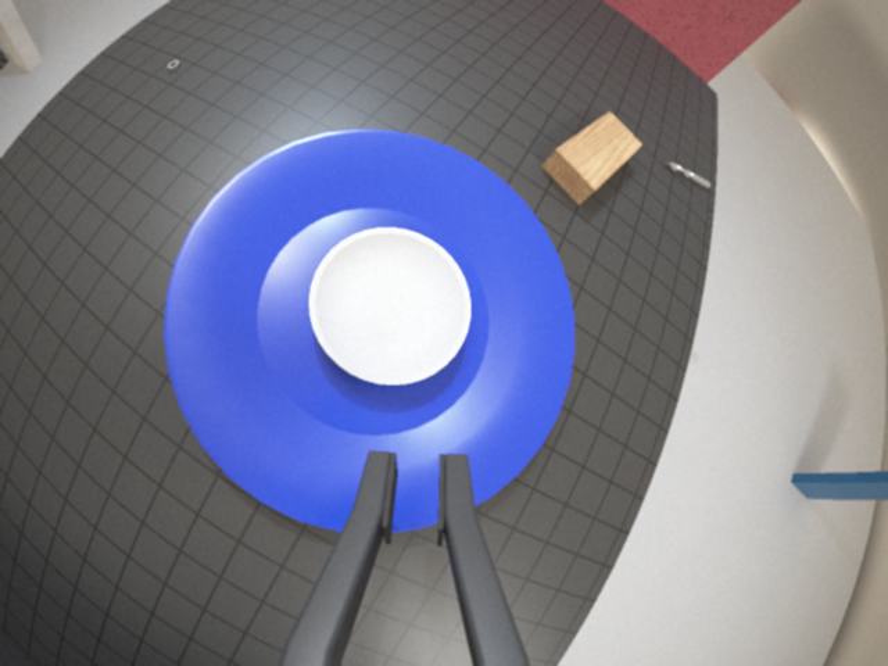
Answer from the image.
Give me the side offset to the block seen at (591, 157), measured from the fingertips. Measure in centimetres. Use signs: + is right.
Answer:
12.2
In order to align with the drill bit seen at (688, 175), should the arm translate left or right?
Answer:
right
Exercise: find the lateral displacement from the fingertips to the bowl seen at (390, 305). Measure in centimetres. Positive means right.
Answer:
-2.1
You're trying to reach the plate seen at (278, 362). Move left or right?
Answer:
left
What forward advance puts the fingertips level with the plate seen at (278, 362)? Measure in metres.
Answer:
0.066
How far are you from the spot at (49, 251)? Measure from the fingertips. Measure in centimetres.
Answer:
28.7
